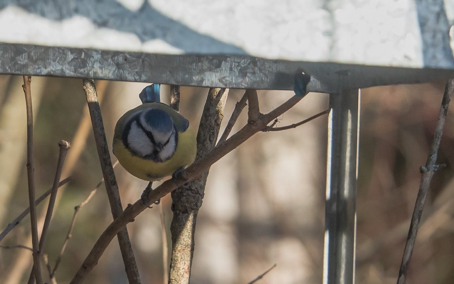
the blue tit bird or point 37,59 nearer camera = point 37,59
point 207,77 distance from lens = 0.32 m
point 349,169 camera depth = 0.38 m
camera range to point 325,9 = 0.31 m
